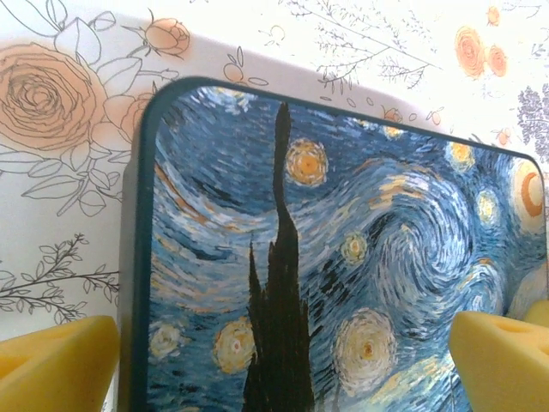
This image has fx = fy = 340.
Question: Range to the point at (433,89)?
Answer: 23.8 cm

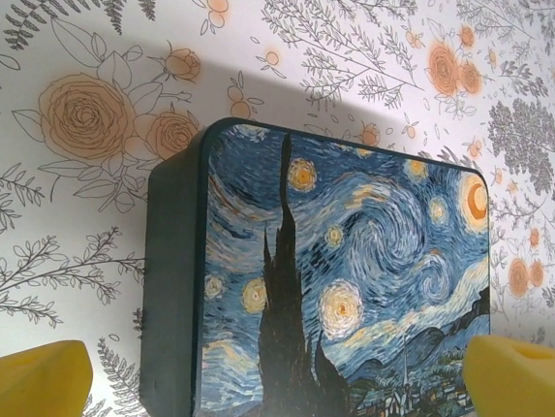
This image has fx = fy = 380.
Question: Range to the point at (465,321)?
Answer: 19.5 cm

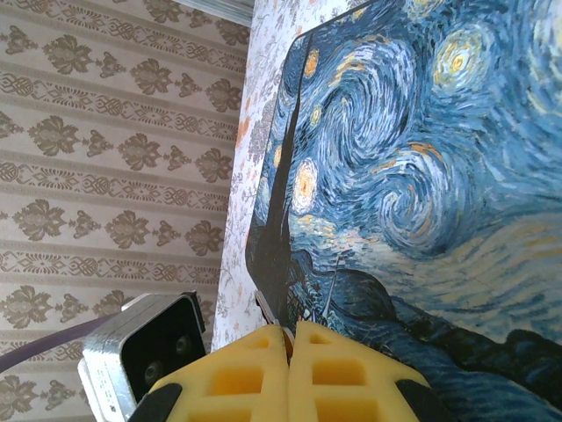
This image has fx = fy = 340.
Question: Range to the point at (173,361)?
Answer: 15.0 cm

